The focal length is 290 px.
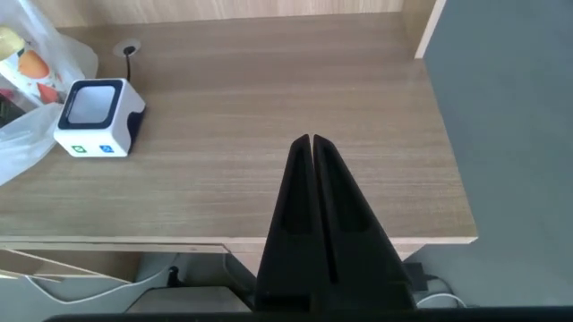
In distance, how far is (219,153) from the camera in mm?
455

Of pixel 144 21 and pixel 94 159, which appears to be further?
pixel 144 21

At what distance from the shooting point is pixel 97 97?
0.443 meters

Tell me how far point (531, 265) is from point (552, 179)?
42.1 cm

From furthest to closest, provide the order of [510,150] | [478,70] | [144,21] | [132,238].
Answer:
[478,70], [510,150], [144,21], [132,238]

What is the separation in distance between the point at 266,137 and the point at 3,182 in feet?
1.308

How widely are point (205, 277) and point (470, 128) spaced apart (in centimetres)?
134.0

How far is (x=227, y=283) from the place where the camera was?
1.011 meters

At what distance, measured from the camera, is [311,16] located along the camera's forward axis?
2.047 feet

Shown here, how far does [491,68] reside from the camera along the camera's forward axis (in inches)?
62.61

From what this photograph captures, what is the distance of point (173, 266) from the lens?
1.046 metres

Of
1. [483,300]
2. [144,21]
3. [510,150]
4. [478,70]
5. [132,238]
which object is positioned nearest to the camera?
[132,238]

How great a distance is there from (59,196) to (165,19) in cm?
41.8

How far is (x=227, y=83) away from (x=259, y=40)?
131mm

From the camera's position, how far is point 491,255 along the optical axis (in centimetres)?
108.5

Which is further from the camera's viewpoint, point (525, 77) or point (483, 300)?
point (525, 77)

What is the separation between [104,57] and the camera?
59.2 centimetres

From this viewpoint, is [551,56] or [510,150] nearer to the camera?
[510,150]

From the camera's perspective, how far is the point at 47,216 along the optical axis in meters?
0.411

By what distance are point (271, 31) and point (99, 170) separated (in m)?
0.416

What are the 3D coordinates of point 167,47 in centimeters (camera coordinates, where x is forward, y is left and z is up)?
(59.6, 24.4, 23.0)

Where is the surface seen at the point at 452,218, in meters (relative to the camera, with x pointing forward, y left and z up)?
(0.387, -0.220, -0.079)

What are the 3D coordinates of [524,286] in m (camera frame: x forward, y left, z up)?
(1.027, -0.839, -0.451)
